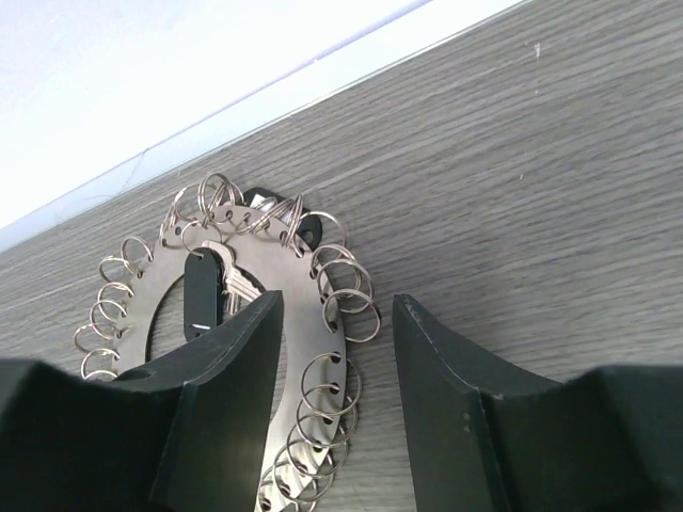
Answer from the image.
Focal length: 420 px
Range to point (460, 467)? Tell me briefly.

About 6.8 centimeters.

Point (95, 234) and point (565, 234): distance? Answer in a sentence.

I'd say 24.3 centimeters.

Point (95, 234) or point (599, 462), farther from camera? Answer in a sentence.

Point (95, 234) is more distant.

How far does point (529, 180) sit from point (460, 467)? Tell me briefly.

Approximately 10.0 centimeters.

